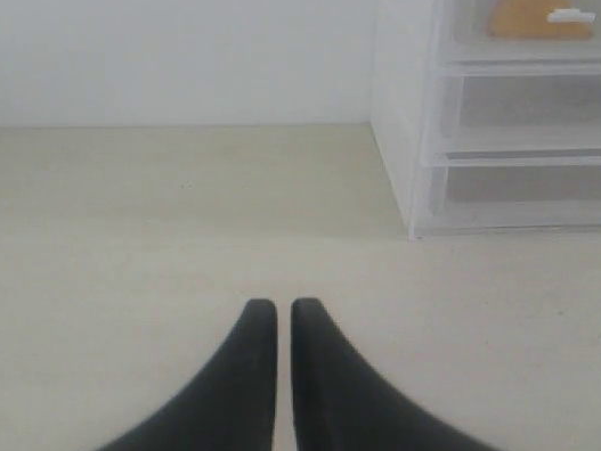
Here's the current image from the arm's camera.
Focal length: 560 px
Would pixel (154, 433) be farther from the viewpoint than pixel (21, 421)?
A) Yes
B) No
B
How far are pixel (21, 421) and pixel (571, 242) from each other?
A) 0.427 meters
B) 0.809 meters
A
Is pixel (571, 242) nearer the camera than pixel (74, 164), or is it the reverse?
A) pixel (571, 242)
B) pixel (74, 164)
A
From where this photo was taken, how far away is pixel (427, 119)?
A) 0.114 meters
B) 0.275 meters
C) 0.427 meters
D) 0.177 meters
C
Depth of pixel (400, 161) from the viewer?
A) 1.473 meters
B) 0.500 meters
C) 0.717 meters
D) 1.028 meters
B
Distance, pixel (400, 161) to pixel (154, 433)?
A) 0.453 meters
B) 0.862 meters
A
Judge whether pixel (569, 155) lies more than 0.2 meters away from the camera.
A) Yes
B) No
A
